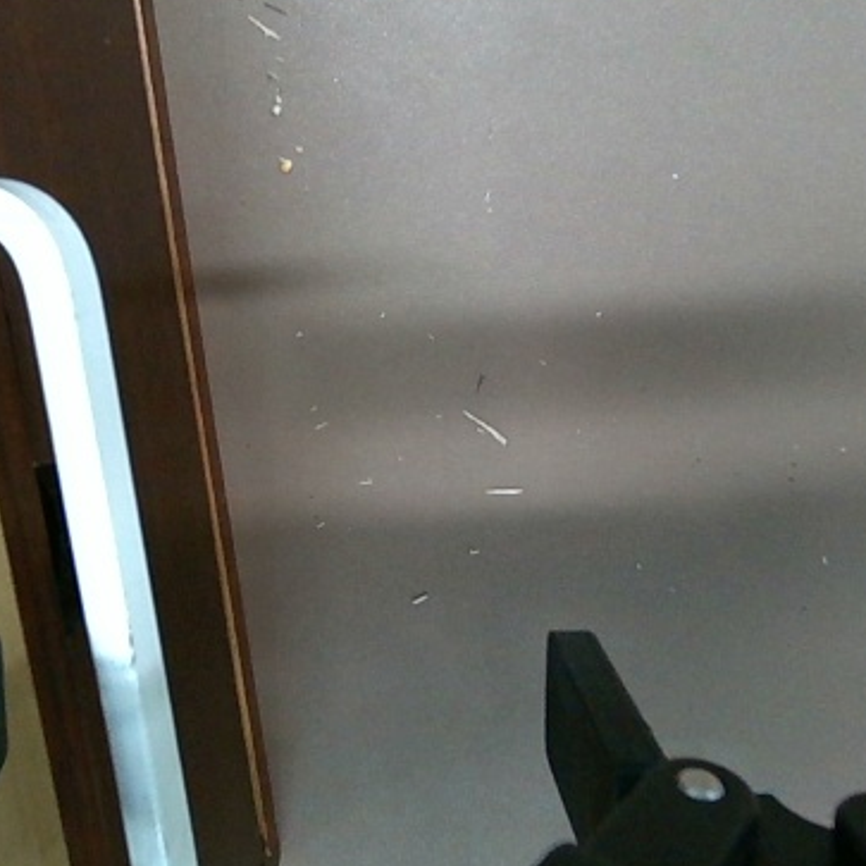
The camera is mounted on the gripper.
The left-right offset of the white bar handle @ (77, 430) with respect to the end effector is 30 mm to the left.
